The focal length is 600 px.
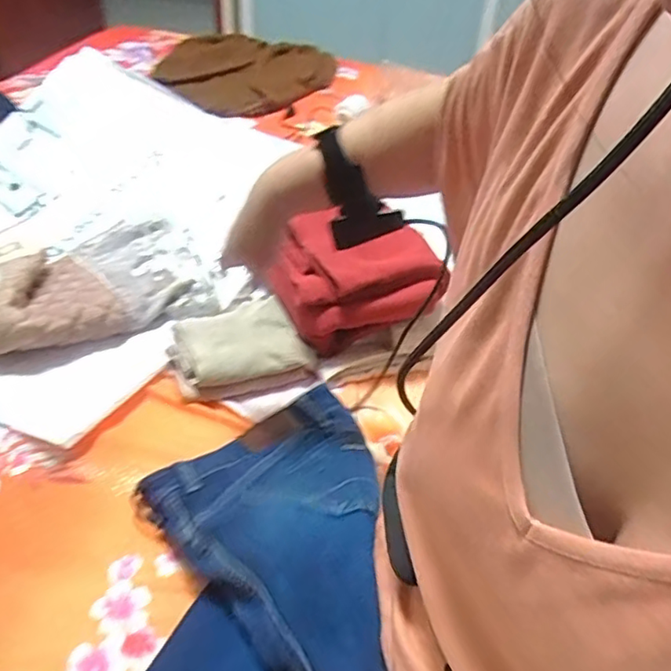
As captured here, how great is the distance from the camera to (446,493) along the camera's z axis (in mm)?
279

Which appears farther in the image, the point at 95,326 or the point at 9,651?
the point at 95,326

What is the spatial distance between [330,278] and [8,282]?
1.338ft

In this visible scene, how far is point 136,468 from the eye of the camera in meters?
0.67

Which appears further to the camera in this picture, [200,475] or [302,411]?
[302,411]

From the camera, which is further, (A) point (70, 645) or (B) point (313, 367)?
(B) point (313, 367)

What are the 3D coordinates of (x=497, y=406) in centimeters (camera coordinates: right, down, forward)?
(6.8, 3.0, 25.4)

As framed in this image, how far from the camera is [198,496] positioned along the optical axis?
1.936ft

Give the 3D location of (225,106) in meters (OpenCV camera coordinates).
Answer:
(-0.259, -0.541, 1.418)

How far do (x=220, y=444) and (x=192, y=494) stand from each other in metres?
0.11

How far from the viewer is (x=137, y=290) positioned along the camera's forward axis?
821mm

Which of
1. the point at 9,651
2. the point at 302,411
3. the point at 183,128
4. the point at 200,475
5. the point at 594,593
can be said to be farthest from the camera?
the point at 183,128

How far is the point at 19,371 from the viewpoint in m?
0.75

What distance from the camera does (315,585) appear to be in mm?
406

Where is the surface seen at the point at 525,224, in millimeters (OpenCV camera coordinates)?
(80, -47, 254)

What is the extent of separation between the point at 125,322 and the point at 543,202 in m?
0.66

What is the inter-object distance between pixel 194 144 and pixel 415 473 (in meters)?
1.11

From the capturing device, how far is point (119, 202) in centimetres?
101.6

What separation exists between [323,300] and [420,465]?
18.37 inches

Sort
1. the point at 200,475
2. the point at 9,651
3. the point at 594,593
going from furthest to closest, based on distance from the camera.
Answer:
the point at 200,475 > the point at 9,651 > the point at 594,593

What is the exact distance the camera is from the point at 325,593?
0.40m

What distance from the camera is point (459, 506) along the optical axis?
269 mm

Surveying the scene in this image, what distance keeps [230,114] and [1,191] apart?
600mm
